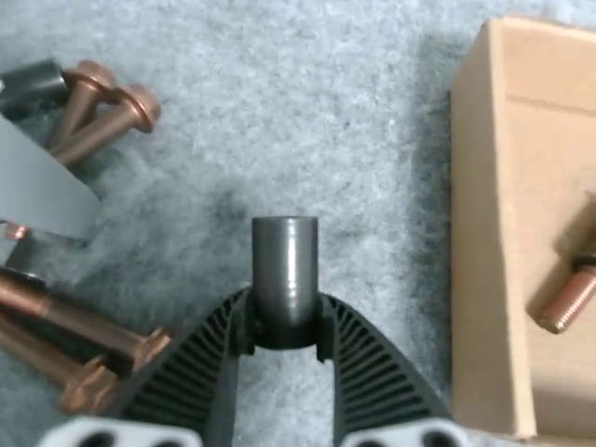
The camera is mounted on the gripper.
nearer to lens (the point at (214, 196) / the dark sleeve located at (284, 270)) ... The dark sleeve located at (284, 270).
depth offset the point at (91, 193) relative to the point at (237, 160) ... -3.1 centimetres.
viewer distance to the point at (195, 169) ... 16.7 centimetres.
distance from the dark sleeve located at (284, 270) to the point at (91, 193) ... 7.3 centimetres.
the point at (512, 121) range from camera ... 19.6 centimetres.
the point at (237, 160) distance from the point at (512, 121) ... 12.8 centimetres.
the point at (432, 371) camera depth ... 15.2 centimetres.
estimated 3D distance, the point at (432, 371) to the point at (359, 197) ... 7.1 centimetres.
